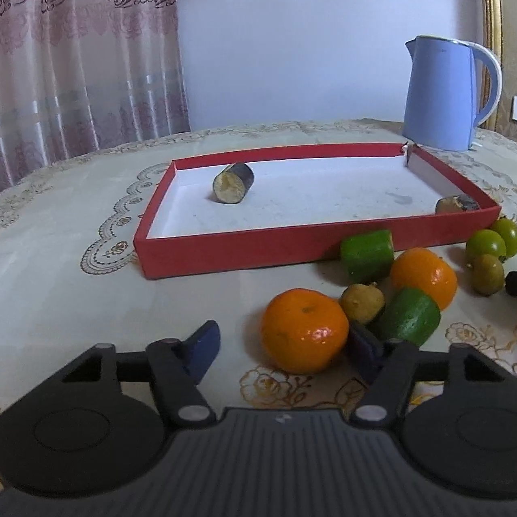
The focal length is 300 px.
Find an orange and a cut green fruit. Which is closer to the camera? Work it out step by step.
Orange: at (303, 329), depth ~ 13.1 cm
Cut green fruit: at (367, 254), depth ~ 18.4 cm
Comparison: 13.1 < 18.4
Closer: orange
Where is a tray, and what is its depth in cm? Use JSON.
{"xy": [312, 196], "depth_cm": 30.8}
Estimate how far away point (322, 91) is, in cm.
104.5
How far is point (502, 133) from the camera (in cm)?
80.1
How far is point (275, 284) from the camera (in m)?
0.202
